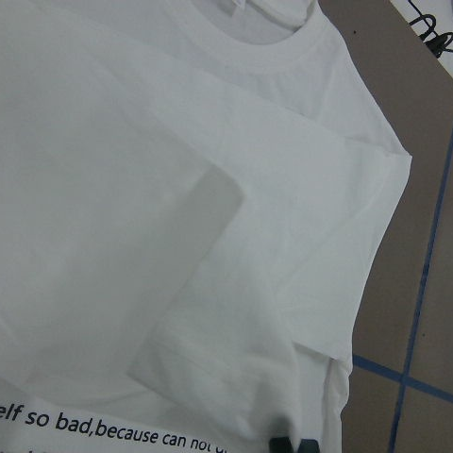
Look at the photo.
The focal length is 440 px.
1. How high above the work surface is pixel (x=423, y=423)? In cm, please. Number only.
0.0
